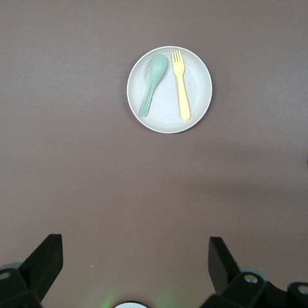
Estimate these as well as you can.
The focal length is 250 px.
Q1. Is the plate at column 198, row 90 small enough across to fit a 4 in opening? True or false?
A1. False

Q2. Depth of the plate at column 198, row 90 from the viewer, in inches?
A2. 23.5

